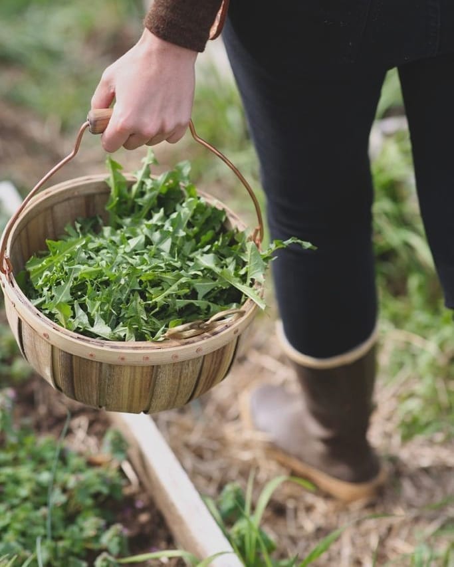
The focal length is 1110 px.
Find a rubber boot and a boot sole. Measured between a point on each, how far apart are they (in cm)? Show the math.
Rubber boot: at (323, 422), depth: about 159.7 cm
Boot sole: at (314, 472), depth: about 166.7 cm
Difference across the image: about 8.5 cm
Depth difference = 166.7 - 159.7 = 7.0 cm
Distance = sqrt(difference across the image^2 + depth difference^2) = sqrt(8.5^2 + 7.0^2) = 11.0 cm
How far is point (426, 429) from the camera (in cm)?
171.1
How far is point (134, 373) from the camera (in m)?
1.157
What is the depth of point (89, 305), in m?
1.193
